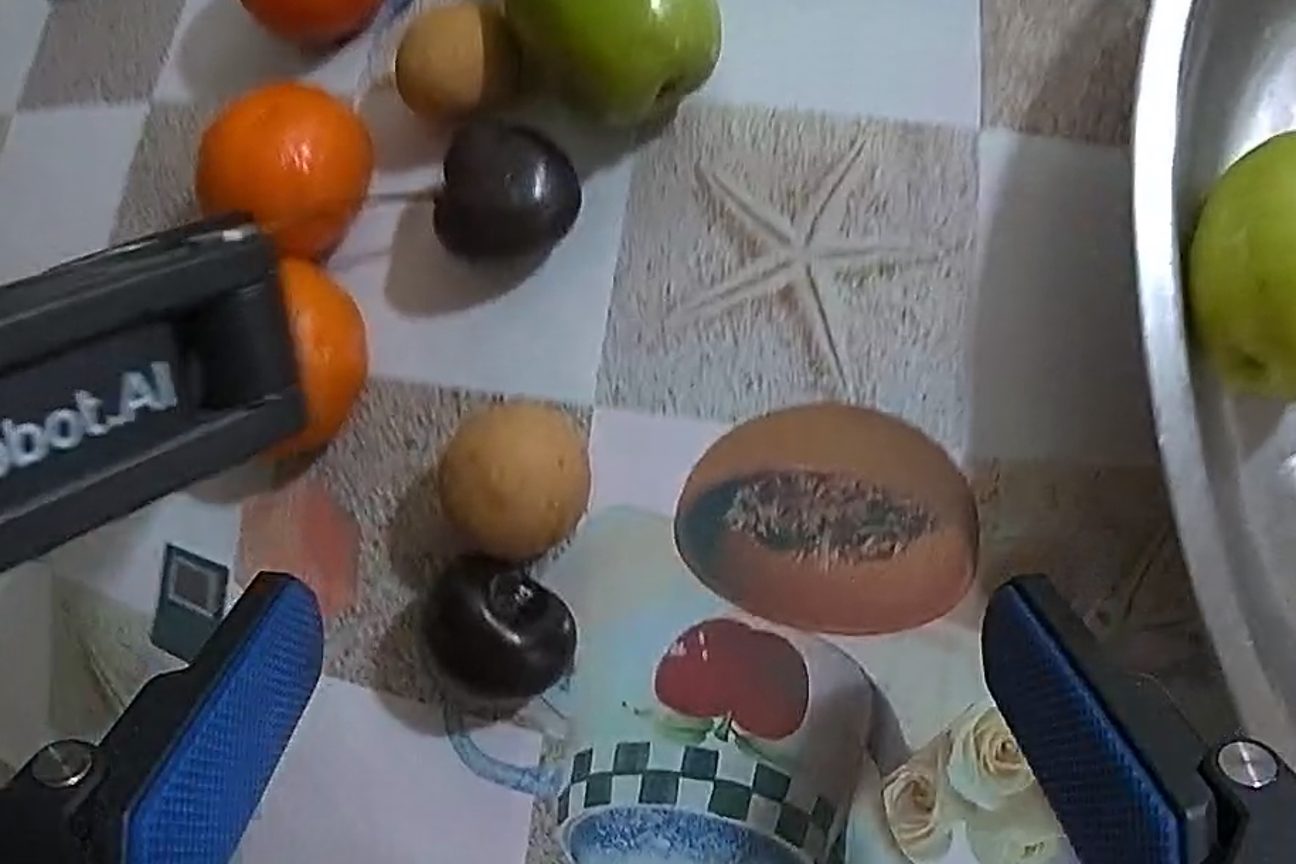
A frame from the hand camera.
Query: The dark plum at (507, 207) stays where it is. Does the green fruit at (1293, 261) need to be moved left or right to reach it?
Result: left
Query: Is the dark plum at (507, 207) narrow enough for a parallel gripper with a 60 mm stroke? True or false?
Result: true
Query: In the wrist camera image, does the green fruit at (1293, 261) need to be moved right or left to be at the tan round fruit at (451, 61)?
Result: left
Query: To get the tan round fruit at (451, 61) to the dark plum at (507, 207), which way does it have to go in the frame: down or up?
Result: down
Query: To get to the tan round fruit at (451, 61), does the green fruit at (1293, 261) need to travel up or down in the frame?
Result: up
